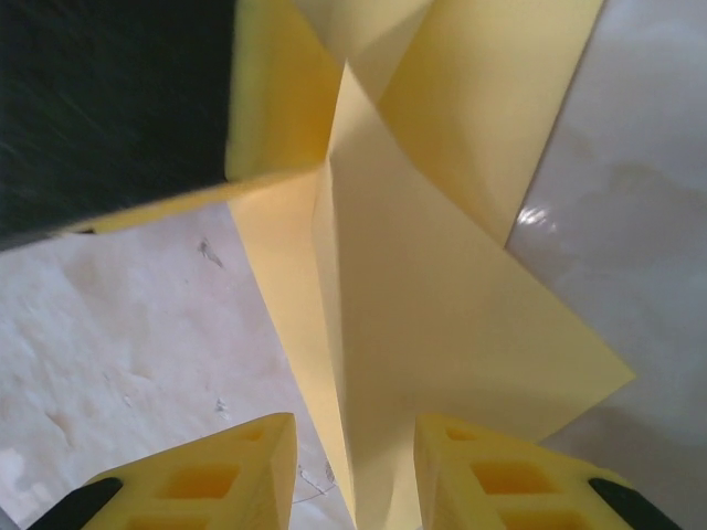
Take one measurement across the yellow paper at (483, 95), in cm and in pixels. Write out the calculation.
Physical size: about 3.9 cm
Opposite edges: (401, 62), (552, 123)
Size in pixels = sqrt((552 - 401)^2 + (123 - 62)^2) = 163 px
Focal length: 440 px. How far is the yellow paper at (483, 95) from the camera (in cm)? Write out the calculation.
Distance from the camera = focal length * physical size / size in pixels = 440 * 3.9 / 163 = 10.5 cm
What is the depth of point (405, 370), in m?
0.11
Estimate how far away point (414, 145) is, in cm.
10.7
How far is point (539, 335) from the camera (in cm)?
9.7
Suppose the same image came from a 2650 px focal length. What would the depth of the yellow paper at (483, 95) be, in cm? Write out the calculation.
Distance from the camera = focal length * physical size / size in pixels = 2650 * 3.9 / 163 = 63.4 cm
